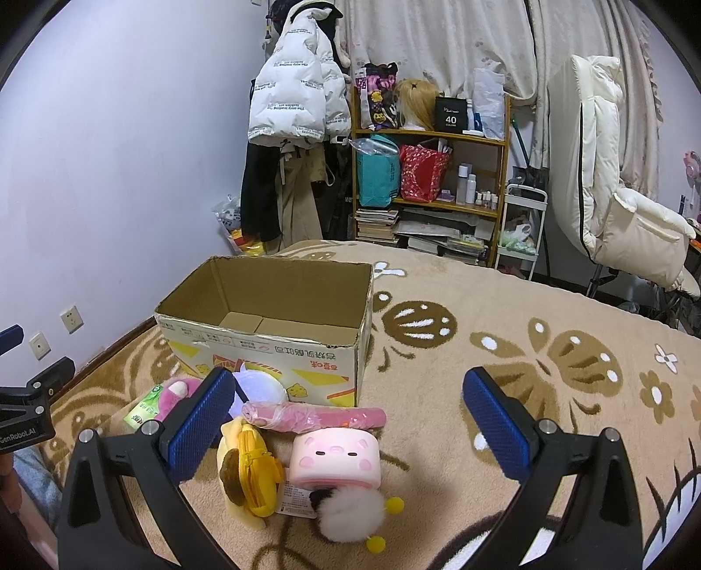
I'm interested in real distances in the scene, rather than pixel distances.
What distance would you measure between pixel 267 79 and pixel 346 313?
975 mm

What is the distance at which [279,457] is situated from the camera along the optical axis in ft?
0.77

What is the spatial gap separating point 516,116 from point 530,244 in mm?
658

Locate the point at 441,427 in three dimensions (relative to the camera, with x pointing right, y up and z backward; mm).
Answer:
(101, -151, -259)

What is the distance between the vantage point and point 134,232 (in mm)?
851

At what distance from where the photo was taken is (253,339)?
0.24 m

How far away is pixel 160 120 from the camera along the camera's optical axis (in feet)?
2.54

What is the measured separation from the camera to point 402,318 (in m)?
0.42

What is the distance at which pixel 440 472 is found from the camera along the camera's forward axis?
0.21m

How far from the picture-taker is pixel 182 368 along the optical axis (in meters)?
0.33

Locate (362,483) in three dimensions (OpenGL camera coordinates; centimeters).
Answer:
(1.0, -15.7, -17.9)

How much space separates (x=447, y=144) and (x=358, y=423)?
1188 mm

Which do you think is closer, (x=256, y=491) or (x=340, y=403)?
(x=256, y=491)

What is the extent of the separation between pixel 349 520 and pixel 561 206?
109.2 cm

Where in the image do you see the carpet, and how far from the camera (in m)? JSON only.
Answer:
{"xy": [504, 307], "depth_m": 0.444}

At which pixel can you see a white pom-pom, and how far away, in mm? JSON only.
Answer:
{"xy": [350, 511], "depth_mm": 159}

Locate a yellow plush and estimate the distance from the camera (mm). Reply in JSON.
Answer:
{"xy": [247, 464], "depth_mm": 161}

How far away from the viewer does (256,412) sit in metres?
0.19

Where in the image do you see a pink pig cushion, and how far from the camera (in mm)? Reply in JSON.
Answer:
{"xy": [335, 456], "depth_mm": 191}

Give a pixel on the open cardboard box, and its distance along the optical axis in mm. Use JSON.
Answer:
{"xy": [280, 350], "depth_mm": 242}

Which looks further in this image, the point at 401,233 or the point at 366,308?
the point at 401,233
